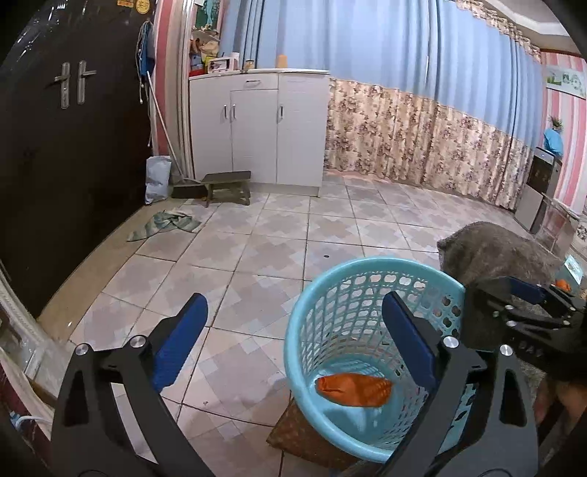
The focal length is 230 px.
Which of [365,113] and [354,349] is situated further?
[365,113]

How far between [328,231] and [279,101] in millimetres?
914

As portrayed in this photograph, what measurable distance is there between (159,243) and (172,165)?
740 millimetres

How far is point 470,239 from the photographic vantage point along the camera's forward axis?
40.5 cm

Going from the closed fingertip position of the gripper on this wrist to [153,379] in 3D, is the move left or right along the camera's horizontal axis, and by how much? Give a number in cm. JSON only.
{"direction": "left", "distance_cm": 4.7}

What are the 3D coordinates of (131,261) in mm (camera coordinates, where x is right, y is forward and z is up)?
(-840, 961, -145)

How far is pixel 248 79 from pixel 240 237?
105.8 cm

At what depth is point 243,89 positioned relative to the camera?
50.60 inches

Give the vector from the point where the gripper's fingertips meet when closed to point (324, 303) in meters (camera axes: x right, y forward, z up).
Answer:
(0.039, 0.140, -0.051)

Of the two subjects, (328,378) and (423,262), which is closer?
(328,378)

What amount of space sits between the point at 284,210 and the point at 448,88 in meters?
2.069

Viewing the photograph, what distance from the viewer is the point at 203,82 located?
49.51 inches

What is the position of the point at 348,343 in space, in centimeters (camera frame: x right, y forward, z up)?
(9.7, 35.5, -19.2)

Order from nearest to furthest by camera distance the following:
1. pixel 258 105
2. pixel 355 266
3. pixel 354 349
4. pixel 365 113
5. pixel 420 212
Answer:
pixel 355 266
pixel 354 349
pixel 258 105
pixel 420 212
pixel 365 113

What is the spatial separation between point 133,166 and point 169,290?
3.451 feet

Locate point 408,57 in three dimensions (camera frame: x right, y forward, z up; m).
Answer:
(1.090, 1.436, 1.664)

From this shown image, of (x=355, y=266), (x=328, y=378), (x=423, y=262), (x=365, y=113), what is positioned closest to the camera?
(x=355, y=266)

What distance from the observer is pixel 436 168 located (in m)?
2.024

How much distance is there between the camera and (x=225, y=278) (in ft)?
3.079

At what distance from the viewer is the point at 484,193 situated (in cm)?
204.0

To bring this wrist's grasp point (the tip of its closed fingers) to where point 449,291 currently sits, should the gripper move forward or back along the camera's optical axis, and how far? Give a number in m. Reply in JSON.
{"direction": "forward", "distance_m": 0.119}

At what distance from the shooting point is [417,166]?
6.708 feet

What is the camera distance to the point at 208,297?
2.767 ft

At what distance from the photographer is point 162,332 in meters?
0.074

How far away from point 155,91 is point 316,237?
1.577m

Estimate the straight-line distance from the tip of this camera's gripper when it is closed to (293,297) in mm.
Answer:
780

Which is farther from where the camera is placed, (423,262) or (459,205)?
(459,205)
